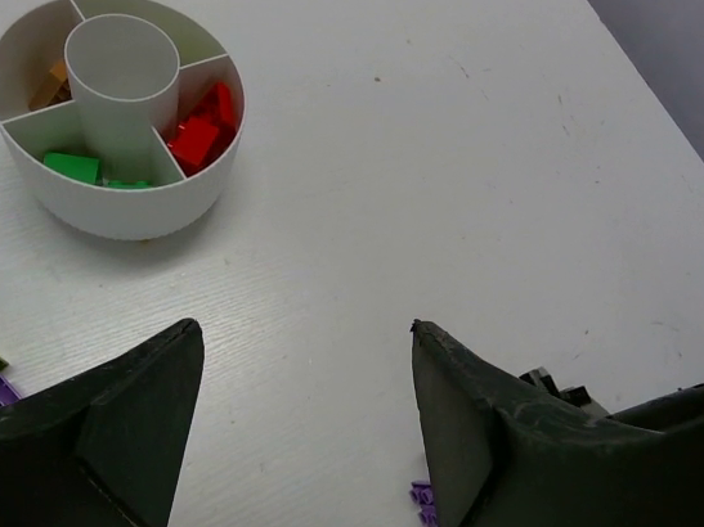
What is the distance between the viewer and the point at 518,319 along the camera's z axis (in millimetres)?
462

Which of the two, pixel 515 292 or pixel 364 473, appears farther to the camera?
pixel 515 292

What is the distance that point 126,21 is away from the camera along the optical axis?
29.3cm

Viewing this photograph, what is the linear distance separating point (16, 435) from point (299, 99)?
44.0 centimetres

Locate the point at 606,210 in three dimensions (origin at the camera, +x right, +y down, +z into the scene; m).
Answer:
(0.274, -0.057, 0.558)

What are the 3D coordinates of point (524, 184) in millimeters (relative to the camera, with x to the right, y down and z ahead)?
(176, -81, 529)

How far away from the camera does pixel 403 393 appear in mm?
395

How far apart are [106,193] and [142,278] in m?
0.094

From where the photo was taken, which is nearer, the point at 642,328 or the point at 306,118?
the point at 306,118

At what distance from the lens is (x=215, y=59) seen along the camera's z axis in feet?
1.088

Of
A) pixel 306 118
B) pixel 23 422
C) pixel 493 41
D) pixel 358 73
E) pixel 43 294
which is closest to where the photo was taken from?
pixel 23 422

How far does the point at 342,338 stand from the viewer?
1.293ft

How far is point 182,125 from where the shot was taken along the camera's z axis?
0.311 meters

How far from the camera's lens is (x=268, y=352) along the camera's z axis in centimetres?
36.8

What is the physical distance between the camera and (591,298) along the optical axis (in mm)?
503

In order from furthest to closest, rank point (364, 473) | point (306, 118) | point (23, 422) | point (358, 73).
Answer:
point (358, 73) → point (306, 118) → point (364, 473) → point (23, 422)

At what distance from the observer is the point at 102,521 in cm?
8.1

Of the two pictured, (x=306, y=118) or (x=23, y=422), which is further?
(x=306, y=118)

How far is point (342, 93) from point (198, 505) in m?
0.374

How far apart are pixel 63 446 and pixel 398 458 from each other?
0.336m

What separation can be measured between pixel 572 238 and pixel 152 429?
50.1 centimetres

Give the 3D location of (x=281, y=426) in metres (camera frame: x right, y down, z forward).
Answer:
(-0.050, 0.115, 0.352)

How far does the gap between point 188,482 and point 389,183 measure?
0.297 m
